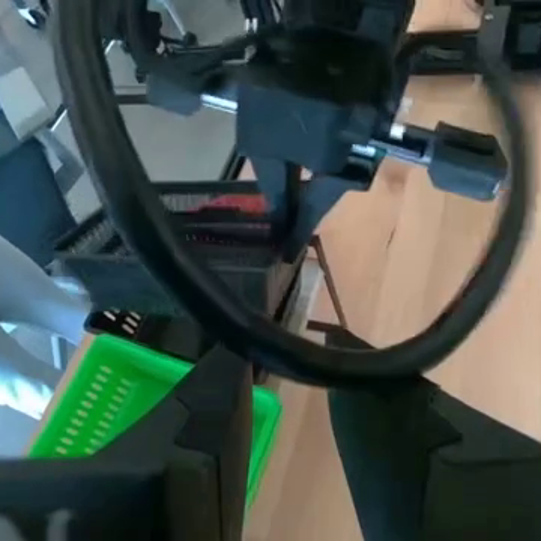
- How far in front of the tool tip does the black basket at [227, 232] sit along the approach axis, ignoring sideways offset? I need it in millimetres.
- The approach-axis offset between the TCP and the black basket at [227, 232] is 188 millimetres.
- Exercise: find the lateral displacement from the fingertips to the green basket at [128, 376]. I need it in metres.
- I need to move sideways to line up with the green basket at [128, 376], and the move is 0.104 metres left.
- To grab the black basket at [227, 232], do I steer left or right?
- Measured against the claw, the black basket at [227, 232] lies left.
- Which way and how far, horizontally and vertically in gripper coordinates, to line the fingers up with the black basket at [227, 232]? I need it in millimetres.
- The alignment correction needed for the black basket at [227, 232] in the end effector's frame is 22 millimetres left and 27 millimetres down.
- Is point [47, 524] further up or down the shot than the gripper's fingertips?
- In the shot, point [47, 524] appears further down.
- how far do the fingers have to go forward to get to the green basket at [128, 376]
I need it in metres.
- The green basket at [128, 376] lies ahead of the gripper tips, along the gripper axis, by 0.231 metres.
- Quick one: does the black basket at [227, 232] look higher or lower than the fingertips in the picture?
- In the picture, the black basket at [227, 232] appears higher than the fingertips.
